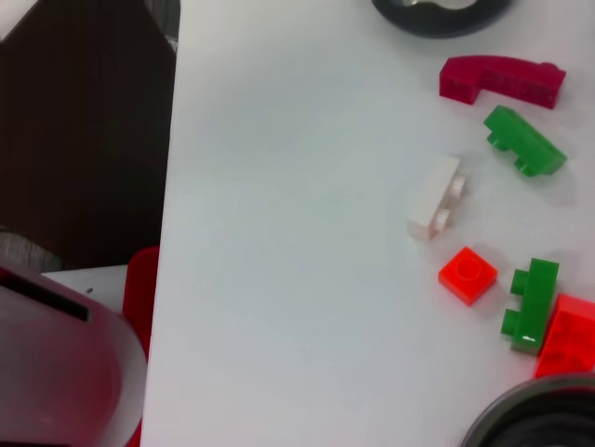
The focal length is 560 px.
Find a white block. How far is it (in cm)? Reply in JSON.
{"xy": [442, 186], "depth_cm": 22.3}
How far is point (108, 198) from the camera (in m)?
0.90
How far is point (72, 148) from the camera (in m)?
0.79
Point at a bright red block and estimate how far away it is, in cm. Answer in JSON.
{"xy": [468, 275], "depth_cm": 21.3}
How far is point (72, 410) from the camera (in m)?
0.61
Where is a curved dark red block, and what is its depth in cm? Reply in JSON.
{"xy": [527, 81], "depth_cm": 23.3}
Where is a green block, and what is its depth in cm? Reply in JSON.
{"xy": [540, 157], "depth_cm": 21.9}
